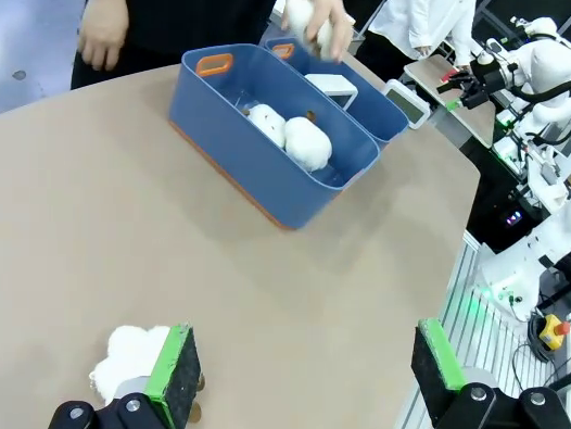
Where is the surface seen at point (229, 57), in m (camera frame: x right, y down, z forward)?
(-0.088, -0.244, 0.576)

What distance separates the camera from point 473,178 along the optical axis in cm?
100.6

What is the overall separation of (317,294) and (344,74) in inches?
19.43

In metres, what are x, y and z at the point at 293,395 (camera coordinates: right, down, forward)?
(0.007, 0.180, 0.364)

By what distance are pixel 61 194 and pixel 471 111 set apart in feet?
6.95

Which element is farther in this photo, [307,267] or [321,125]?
[321,125]

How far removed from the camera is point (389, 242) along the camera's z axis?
60.5cm

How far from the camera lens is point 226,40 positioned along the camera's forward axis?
2.473 ft

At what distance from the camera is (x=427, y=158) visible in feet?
2.98

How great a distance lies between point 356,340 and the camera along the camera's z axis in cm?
44.8

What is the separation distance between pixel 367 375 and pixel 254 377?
0.14 metres

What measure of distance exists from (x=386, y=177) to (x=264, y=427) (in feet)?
1.76

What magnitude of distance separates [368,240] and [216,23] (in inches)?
19.64

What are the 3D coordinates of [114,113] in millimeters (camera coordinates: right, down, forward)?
(-230, -136, 484)

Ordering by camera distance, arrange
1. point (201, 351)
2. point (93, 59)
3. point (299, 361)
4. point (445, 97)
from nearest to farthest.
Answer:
point (201, 351), point (299, 361), point (93, 59), point (445, 97)

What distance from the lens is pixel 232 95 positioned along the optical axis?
63.4 centimetres

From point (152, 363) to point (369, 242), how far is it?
38.5 cm

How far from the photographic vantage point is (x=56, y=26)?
1.81 meters

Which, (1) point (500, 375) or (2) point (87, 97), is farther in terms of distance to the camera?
(1) point (500, 375)

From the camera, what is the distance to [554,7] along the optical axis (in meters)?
3.10

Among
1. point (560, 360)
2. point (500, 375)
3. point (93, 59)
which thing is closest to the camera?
point (93, 59)

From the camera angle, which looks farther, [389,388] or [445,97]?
[445,97]

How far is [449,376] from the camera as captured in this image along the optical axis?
0.10 meters
